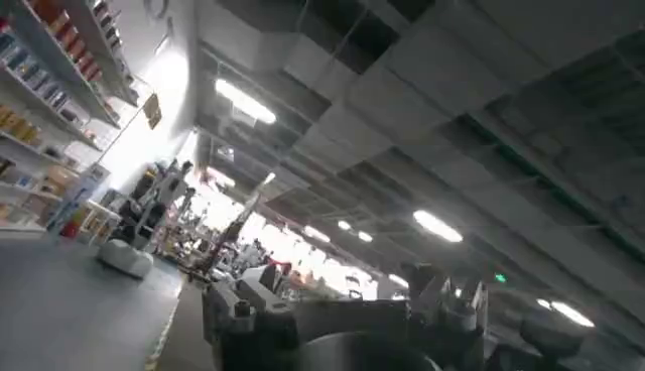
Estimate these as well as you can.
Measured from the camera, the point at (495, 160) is 3.89 m away.
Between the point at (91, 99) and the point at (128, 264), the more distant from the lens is the point at (128, 264).
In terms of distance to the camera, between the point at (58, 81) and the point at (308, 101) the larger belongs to the point at (308, 101).
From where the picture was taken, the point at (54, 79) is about 2.25 m away.
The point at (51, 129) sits 2.60 m from the camera.
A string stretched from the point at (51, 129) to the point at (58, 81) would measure 0.52 m.
